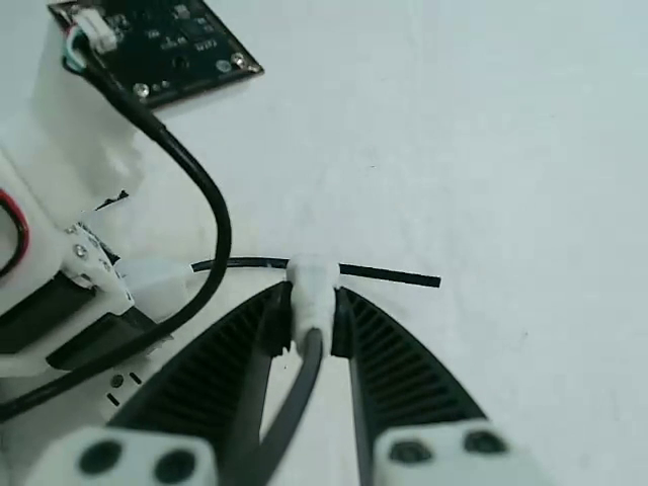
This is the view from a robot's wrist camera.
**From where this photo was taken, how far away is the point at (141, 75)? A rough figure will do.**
28 cm

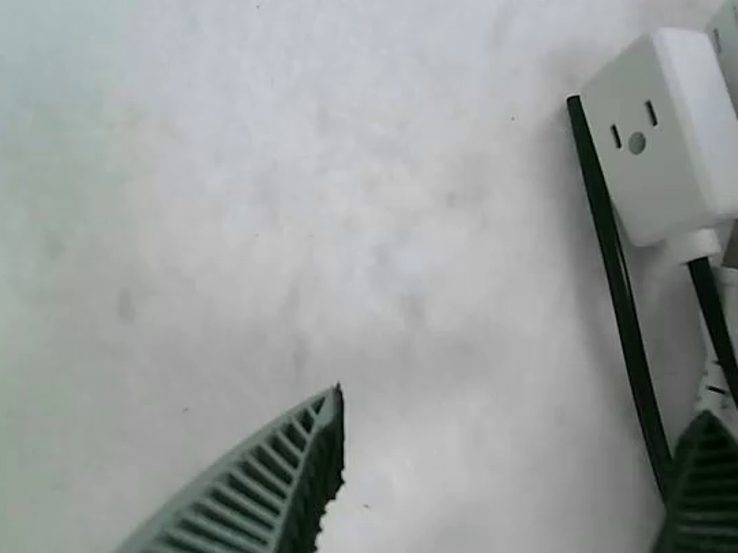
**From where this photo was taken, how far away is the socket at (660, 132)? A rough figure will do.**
14 cm

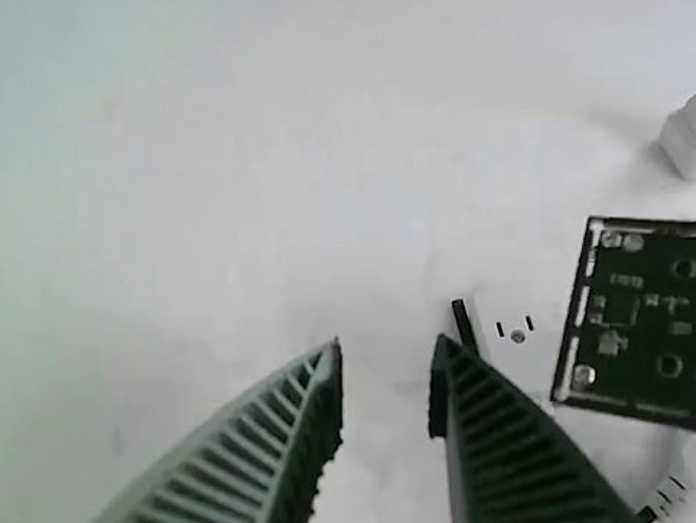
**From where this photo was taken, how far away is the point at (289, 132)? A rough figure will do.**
30 cm

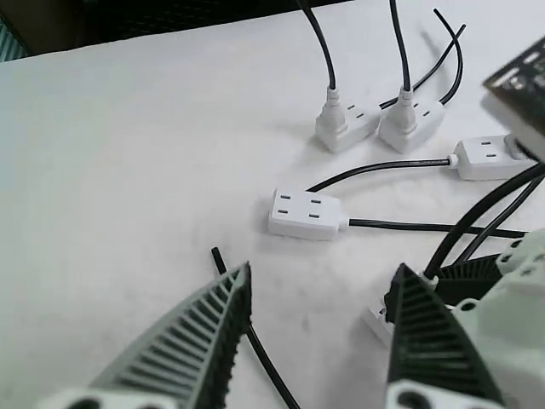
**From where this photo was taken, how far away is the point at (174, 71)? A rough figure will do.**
33 cm

